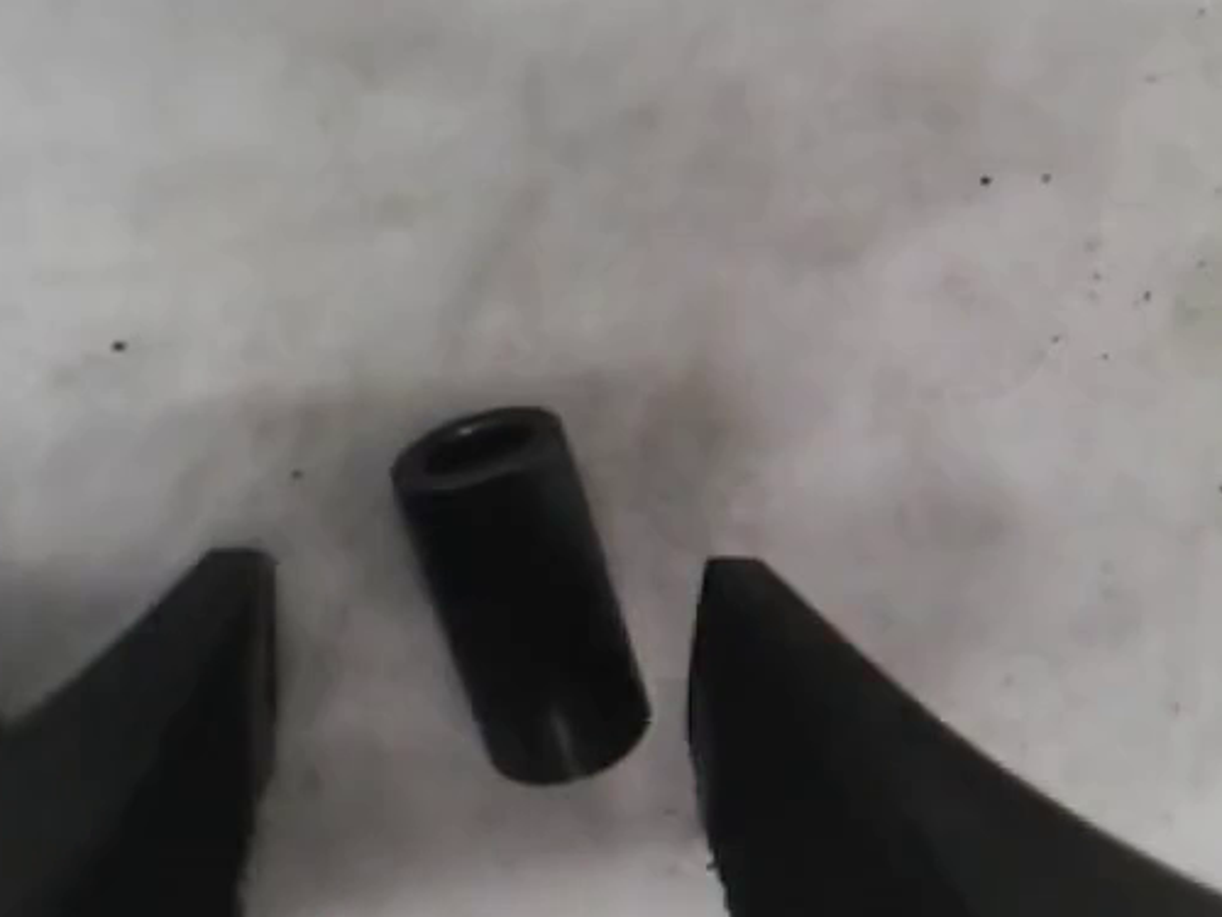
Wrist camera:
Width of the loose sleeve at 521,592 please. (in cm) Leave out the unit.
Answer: 1.7
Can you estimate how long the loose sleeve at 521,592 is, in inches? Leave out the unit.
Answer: 1.4
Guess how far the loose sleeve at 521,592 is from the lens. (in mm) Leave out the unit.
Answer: 111
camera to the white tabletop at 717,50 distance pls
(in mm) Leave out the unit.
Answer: 127
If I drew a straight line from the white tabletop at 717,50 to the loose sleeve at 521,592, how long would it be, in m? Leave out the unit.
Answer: 0.060
